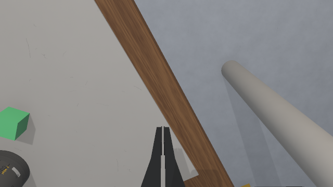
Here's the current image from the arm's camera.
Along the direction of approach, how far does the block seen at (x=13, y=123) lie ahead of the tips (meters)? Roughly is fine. 0.06 m
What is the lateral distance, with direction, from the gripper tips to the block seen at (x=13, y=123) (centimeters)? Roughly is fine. 14 cm to the left
